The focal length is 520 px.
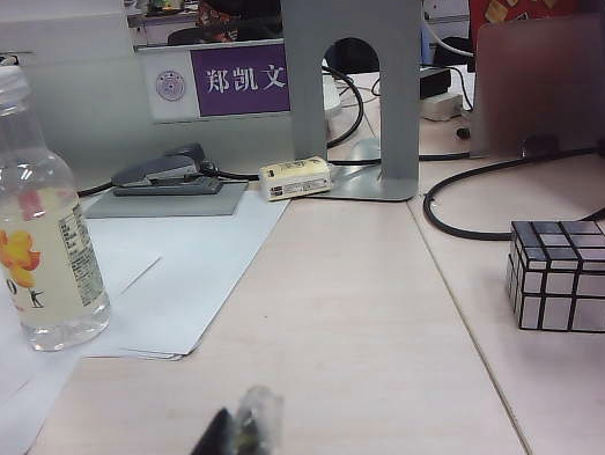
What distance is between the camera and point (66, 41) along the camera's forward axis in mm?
736

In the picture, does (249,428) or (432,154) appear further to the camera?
(432,154)

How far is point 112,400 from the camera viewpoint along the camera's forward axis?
1.129 ft

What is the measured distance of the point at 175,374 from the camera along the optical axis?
36.2 cm

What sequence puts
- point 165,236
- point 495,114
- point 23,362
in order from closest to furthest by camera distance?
point 23,362 < point 165,236 < point 495,114

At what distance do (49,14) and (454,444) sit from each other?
0.752 meters

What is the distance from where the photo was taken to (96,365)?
376mm

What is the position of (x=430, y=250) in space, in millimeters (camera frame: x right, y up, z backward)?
(117, -21, -485)

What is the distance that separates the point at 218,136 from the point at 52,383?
37.5cm

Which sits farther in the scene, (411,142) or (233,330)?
(411,142)

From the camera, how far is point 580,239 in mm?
379

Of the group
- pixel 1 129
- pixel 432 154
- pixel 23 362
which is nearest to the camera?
pixel 1 129

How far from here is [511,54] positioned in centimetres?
63.0

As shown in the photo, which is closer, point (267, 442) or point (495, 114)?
point (267, 442)

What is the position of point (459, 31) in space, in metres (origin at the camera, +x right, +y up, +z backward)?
(1.142, 1.422, -3.845)

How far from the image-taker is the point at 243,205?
605mm

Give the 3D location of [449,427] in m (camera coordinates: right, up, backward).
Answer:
(0.084, -0.114, -0.309)

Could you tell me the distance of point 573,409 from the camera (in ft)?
1.032

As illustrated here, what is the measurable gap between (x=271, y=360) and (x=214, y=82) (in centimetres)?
38.0

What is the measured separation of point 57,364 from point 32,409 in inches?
1.71

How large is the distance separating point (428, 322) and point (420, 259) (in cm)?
8.9

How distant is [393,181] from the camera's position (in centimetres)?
62.8

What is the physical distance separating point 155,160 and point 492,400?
0.468m
